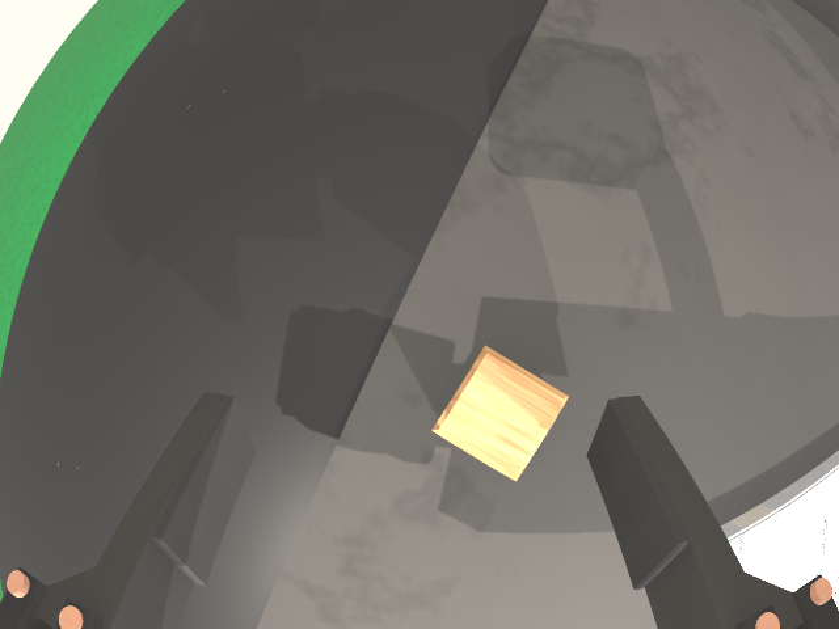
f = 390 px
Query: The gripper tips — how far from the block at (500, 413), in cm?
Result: I'd put it at 1.8 centimeters.
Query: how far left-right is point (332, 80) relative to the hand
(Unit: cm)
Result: Just about 3.6 centimeters to the left.
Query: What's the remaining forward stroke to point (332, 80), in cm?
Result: Close to 10.4 centimeters.
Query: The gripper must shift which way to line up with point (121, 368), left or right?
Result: Going by the photo, left.
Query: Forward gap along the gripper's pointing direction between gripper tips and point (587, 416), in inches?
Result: It's 0.7 inches.
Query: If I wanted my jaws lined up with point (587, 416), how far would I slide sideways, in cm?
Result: Looks like 4.8 centimeters to the right.
